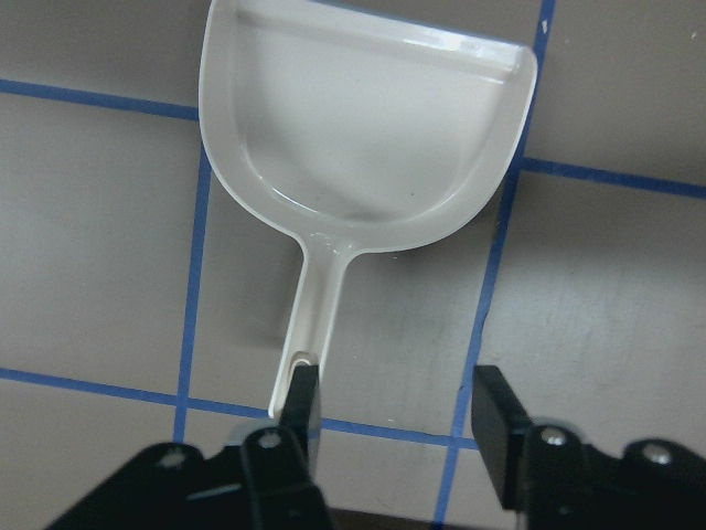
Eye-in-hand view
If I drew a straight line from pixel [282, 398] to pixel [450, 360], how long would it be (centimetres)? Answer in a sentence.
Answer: Pixel [282, 398] and pixel [450, 360] are 15.3 cm apart.
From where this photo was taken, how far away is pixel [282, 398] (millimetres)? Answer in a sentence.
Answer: The z-distance from the camera to pixel [282, 398] is 347 mm.
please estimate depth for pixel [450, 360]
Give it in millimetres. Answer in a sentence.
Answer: Pixel [450, 360] is at a depth of 431 mm.
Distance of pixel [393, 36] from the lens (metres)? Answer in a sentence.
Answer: Measured from the camera, pixel [393, 36] is 0.380 m away.
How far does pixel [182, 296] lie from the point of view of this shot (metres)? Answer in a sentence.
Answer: Seen from the camera, pixel [182, 296] lies at a depth of 0.424 m.
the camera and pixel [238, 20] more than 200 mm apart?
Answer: yep
